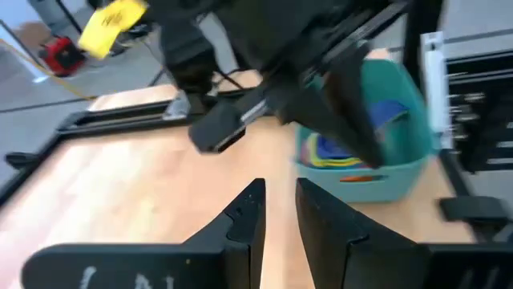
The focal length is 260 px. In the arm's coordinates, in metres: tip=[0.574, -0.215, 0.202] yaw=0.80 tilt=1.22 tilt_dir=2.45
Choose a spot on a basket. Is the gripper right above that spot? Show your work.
Basket: pixel (401, 173)
Spot straight below the gripper: below the image
Error right in the image ≈ 0.100 m
Error up in the image ≈ 0.095 m
Image right, in the arm's axes = (cos(yaw), sin(yaw)) = (cos(0.80), sin(0.80)) = (0.697, 0.717)
Image up, in the arm's axes = (-sin(yaw), cos(yaw)) = (-0.717, 0.697)
Move = error right × image right + error up × image up = 0.100 × (0.697, 0.717) + 0.095 × (-0.717, 0.697) = (0.002, 0.138) m
Goal = tip + move = (0.574, -0.215) + (0.002, 0.138) = (0.576, -0.077) m
Distance to move = √(0.002² + 0.138²) = 0.138 m
Lined up (within 0.02 m)? 0.138 ≥ 0.02, so no
